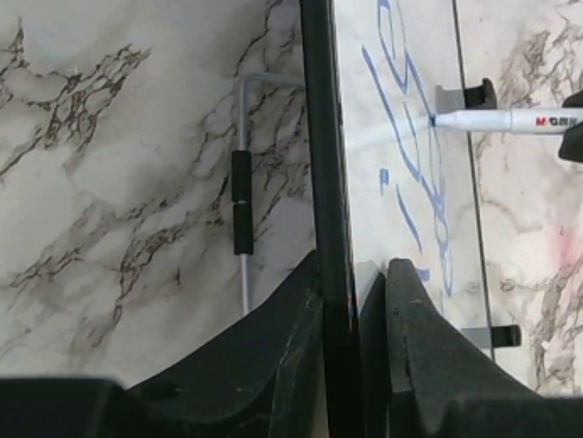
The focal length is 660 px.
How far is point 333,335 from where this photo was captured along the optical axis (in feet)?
0.374

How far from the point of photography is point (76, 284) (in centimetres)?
31.1

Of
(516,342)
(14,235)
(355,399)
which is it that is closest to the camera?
(355,399)

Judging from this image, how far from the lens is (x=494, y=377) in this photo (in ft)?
0.264

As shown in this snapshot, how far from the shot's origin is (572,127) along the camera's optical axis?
0.763 ft

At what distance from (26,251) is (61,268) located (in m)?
0.016

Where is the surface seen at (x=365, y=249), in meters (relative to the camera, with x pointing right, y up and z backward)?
(0.015, -0.006, -0.128)

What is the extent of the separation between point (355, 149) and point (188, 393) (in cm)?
6.6

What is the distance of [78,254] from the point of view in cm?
31.3

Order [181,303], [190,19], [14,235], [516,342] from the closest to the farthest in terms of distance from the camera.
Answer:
[14,235], [181,303], [190,19], [516,342]

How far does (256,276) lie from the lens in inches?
13.71

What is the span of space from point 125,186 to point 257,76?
0.094 meters

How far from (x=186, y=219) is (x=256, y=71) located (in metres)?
0.091

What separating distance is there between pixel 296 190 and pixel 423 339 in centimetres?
27.3

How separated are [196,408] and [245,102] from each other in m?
0.302

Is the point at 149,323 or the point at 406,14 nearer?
the point at 406,14

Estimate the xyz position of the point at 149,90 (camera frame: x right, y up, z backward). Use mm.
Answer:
(-69, 64, -338)

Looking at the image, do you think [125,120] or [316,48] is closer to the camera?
[316,48]

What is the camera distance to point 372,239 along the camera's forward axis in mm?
134

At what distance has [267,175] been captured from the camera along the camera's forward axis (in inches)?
14.14

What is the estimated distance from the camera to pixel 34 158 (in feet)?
1.018

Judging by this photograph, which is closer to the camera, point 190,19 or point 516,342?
point 190,19

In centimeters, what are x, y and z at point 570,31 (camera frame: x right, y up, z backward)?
(22.0, 14.9, -49.4)
